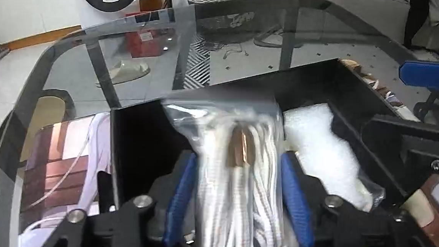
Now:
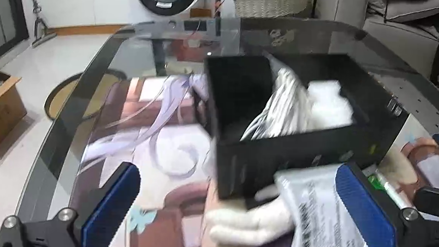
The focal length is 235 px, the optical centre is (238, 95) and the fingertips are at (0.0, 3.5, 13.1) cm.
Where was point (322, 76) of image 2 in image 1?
[302, 92]
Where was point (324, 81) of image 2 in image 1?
[307, 108]
